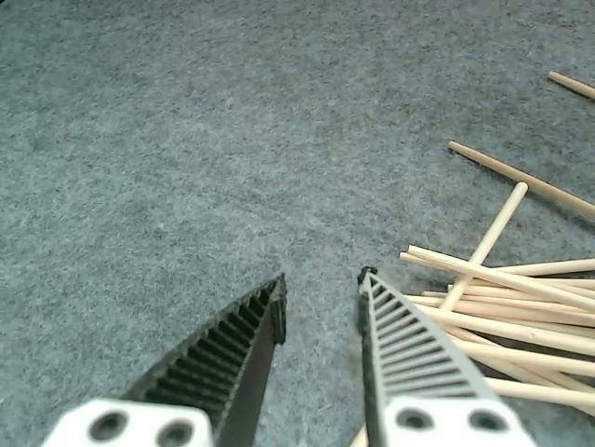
Under 10 cm from the camera, the spot at pixel (158, 324)?
[A] No
[B] Yes
A
Which is closer to where the photo was taken from, the spot at pixel (135, 65) or the spot at pixel (166, 226)?
[A] the spot at pixel (135, 65)
[B] the spot at pixel (166, 226)
B
If I'm looking through this camera, how far away is the spot at pixel (71, 111)?
[A] 28.1 cm
[B] 47.2 cm
[C] 79.4 cm
[D] 133.4 cm
A
